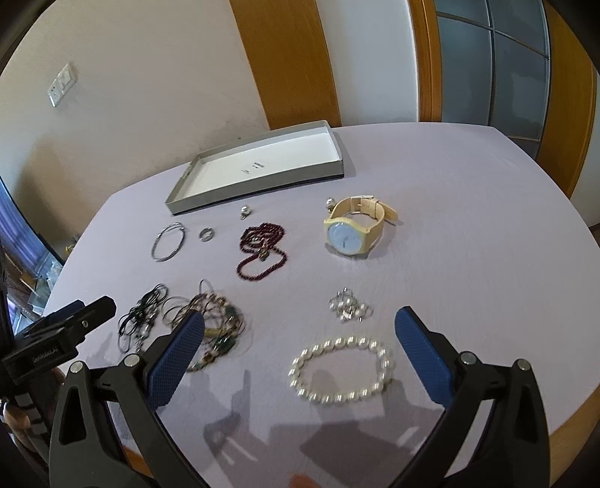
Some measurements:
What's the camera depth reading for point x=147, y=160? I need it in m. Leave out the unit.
0.541

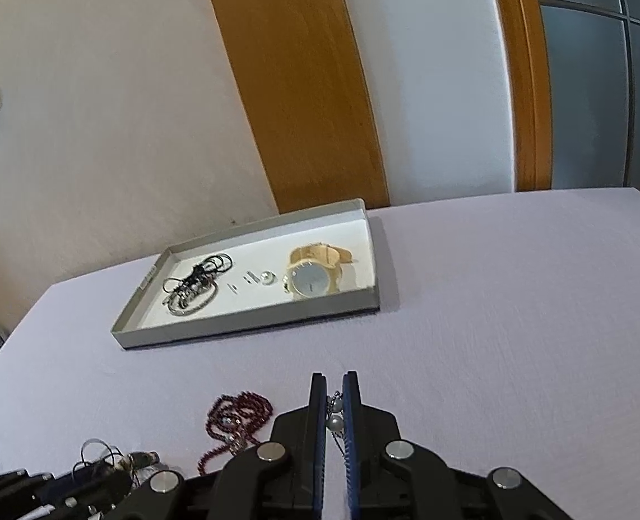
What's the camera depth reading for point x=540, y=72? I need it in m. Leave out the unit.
0.346

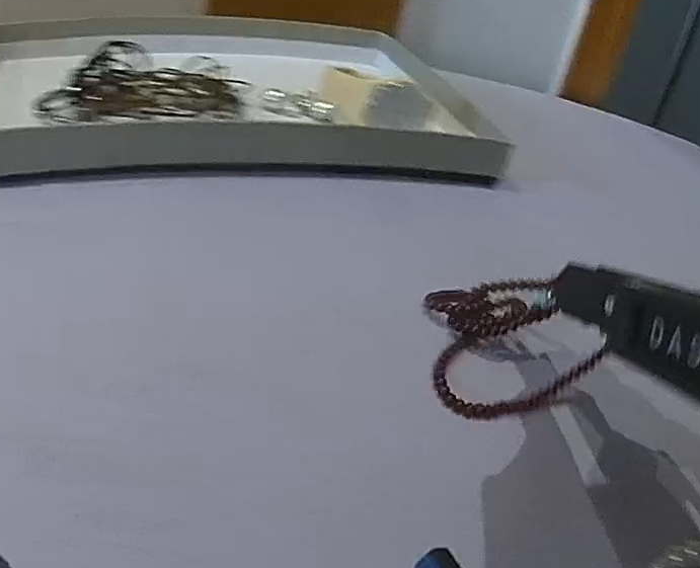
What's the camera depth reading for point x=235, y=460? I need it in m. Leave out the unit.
0.166

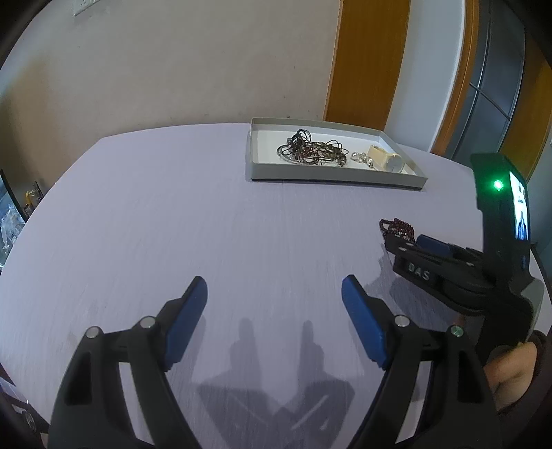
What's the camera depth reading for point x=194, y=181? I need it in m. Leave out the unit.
0.271

